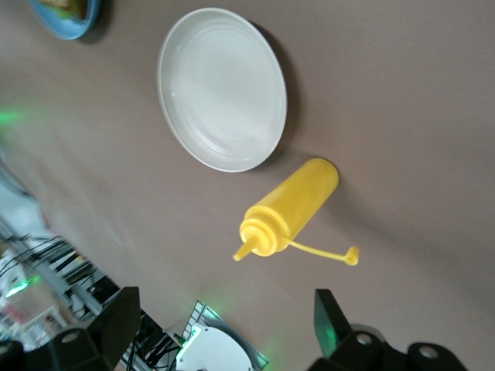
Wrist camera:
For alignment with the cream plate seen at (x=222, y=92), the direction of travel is left.
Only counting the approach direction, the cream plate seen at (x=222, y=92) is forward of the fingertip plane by 0.25 m.
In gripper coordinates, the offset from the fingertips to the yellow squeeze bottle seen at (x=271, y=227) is 0.03 m to the right, 0.02 m up and 0.08 m forward.
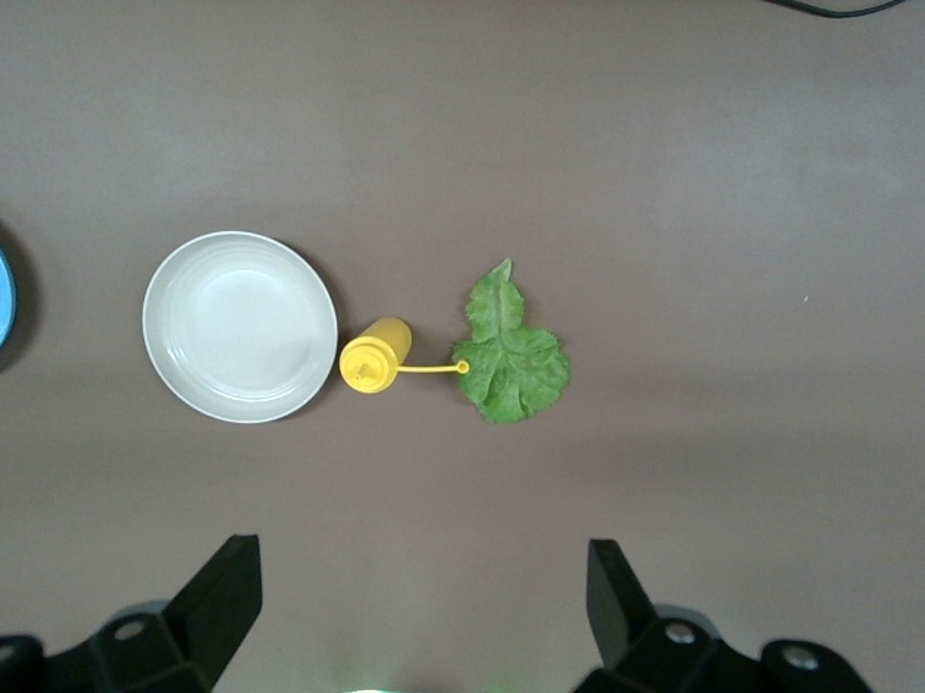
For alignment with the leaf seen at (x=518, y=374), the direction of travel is right.
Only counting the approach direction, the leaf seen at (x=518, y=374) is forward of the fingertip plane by 0.43 m.
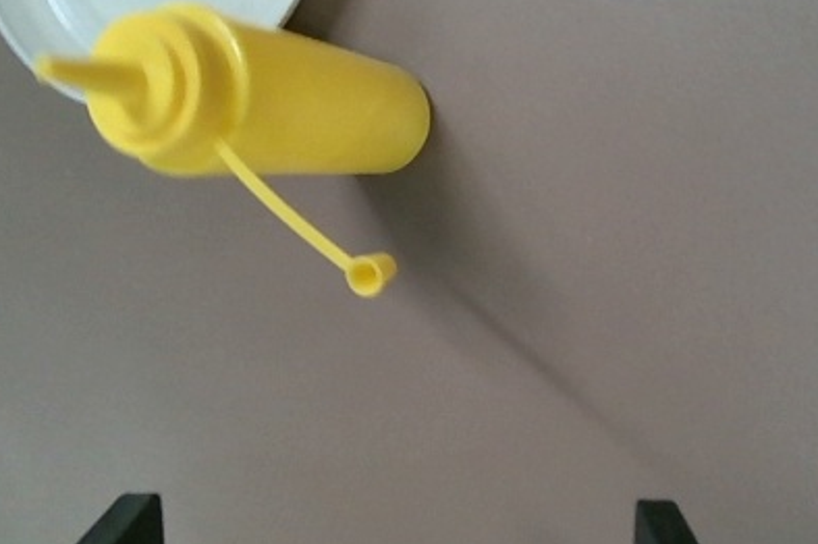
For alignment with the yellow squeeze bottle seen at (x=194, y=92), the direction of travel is left.
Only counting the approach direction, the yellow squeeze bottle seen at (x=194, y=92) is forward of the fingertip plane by 0.05 m.
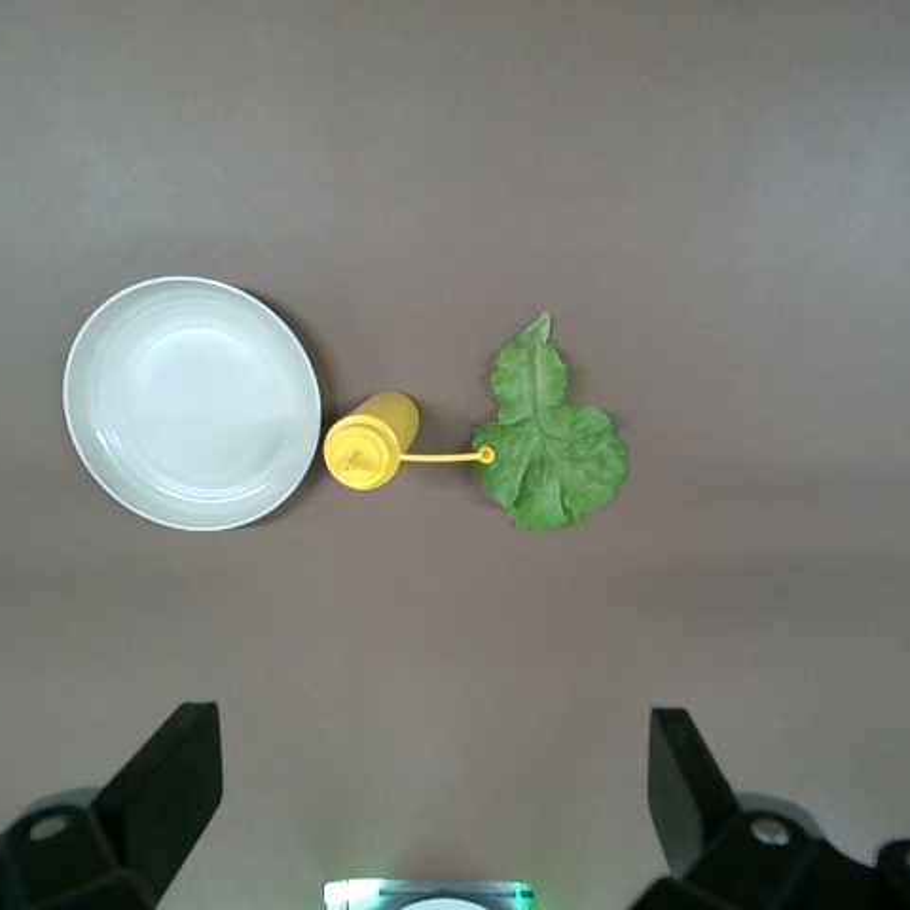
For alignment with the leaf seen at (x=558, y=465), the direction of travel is right.
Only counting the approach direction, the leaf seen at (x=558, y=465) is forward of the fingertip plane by 0.43 m.
